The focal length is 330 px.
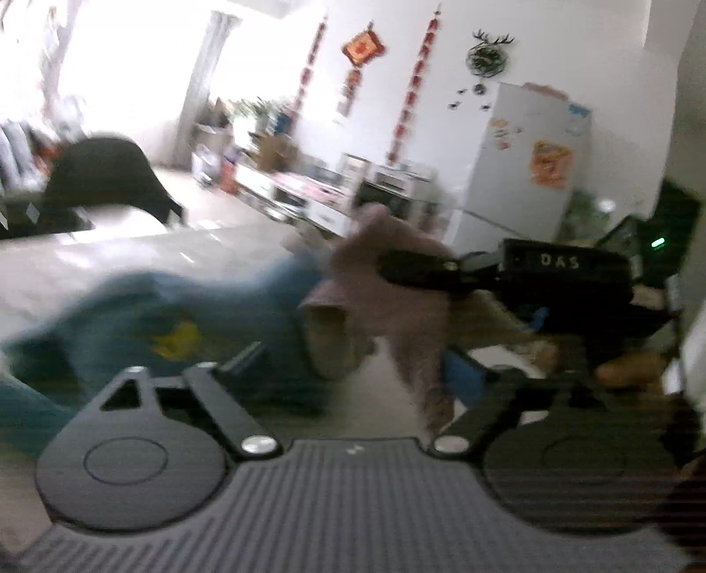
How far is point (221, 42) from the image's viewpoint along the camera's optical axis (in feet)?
12.012

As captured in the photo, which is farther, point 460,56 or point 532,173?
point 460,56

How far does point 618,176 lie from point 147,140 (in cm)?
523.1

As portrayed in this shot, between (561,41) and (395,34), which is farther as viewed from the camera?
(395,34)

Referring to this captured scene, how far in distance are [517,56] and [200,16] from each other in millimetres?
4298

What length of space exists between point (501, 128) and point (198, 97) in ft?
14.019

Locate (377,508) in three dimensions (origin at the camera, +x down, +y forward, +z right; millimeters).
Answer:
(43, 49, 4)

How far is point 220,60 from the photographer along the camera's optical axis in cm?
385.0

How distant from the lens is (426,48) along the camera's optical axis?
224.2 centimetres

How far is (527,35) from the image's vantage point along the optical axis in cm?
166.9

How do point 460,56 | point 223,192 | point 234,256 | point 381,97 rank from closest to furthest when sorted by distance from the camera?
point 234,256
point 460,56
point 381,97
point 223,192

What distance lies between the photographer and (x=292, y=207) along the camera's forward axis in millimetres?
2866

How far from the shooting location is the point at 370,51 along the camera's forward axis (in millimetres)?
2580

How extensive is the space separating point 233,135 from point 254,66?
1.055m

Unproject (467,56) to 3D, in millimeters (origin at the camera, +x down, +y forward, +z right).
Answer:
(-1718, 2030, 885)

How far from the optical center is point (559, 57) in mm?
1569

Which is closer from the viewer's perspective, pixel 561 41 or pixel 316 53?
pixel 561 41

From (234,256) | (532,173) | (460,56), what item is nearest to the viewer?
(234,256)

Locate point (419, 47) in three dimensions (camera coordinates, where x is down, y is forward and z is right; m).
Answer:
(-1.966, 2.273, 0.566)

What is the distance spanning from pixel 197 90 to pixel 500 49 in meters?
4.022

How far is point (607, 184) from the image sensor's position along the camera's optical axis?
156.2 cm

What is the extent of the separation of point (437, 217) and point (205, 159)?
2.921m

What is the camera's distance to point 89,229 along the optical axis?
1.029m
